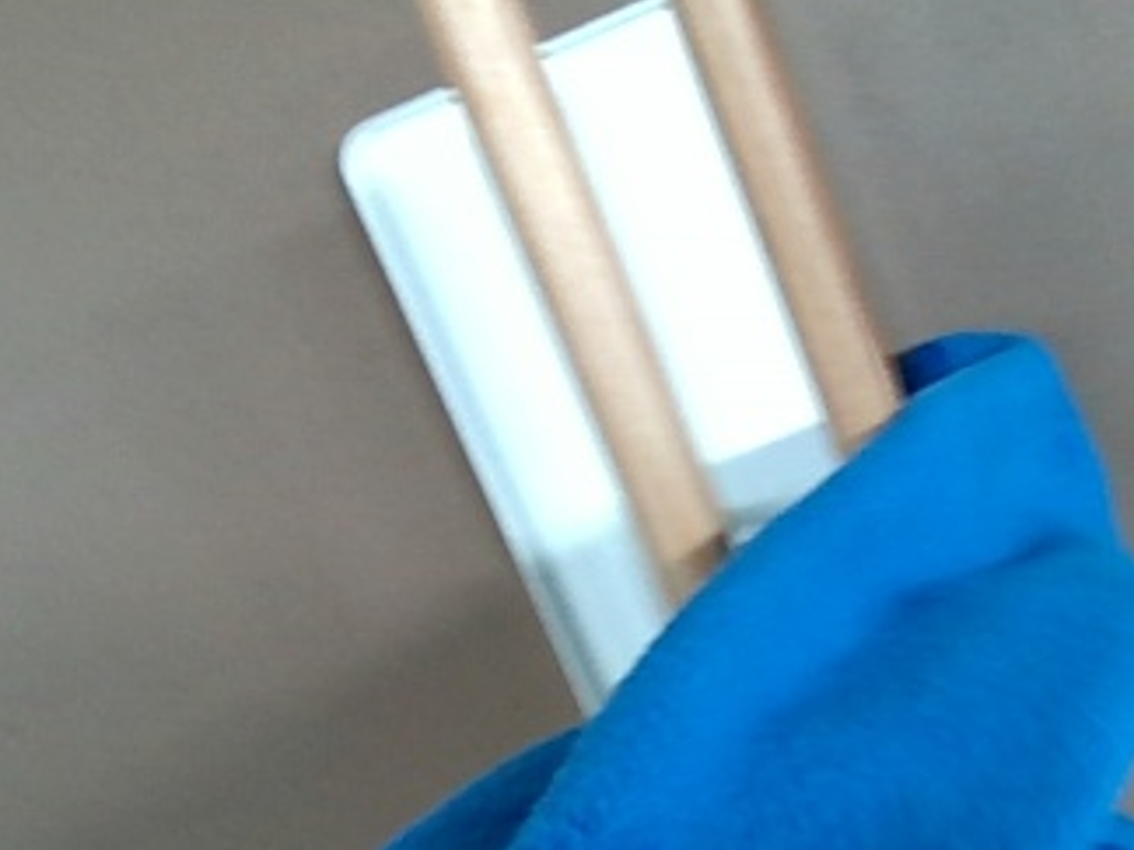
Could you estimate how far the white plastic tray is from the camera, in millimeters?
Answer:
About 279 millimeters from the camera.
